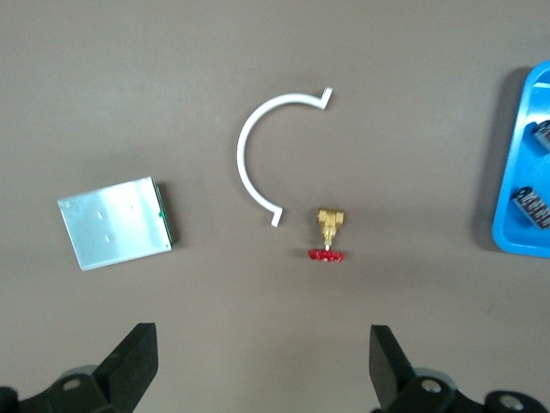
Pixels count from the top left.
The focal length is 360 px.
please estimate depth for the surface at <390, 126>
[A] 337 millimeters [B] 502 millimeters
B

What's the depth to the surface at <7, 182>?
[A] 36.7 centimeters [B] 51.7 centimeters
B

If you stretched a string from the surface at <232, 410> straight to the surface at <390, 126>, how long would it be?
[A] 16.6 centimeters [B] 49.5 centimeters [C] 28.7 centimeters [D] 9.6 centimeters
B

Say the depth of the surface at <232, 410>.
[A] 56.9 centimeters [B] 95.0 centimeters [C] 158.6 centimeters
A

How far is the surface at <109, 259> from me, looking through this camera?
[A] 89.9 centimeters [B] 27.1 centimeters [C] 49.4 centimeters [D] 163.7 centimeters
C

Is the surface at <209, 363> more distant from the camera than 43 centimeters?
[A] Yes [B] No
A

